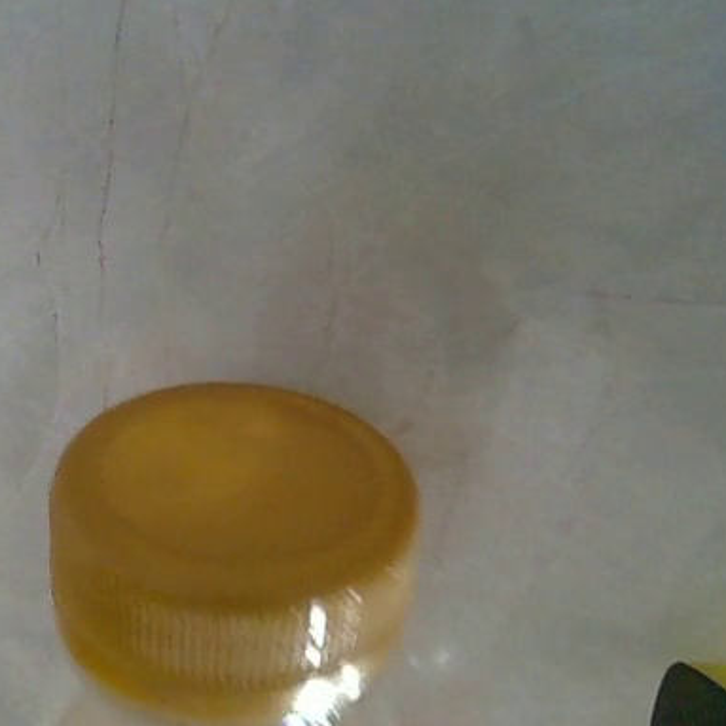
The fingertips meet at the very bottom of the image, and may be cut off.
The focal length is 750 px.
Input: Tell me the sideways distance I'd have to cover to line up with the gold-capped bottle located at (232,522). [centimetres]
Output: left: 0.7
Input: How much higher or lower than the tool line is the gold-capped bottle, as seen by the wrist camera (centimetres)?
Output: up: 3.2
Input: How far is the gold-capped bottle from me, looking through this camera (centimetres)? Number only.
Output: 7.2
